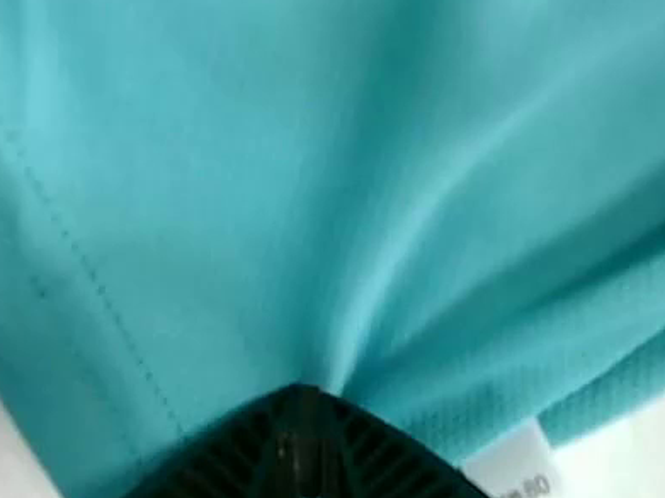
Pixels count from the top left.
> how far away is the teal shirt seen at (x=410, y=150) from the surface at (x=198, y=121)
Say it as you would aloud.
three centimetres
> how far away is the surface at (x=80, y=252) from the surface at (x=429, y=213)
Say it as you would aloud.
five centimetres
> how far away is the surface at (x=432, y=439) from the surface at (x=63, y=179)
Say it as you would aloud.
seven centimetres
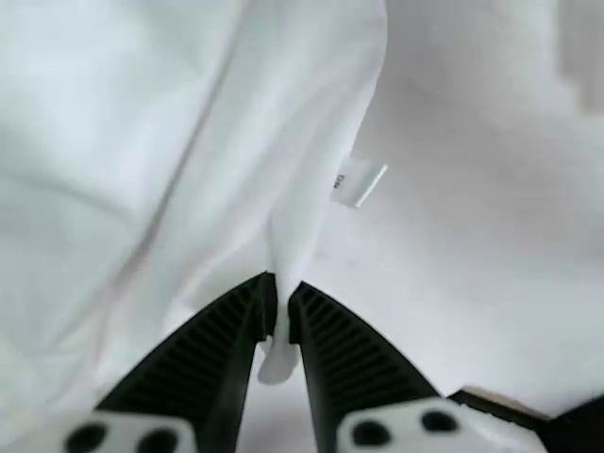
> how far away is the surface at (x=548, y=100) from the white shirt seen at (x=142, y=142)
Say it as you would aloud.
sixteen centimetres
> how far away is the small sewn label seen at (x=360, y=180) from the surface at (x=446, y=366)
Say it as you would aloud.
eleven centimetres
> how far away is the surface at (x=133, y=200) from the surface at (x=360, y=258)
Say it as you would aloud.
ten centimetres
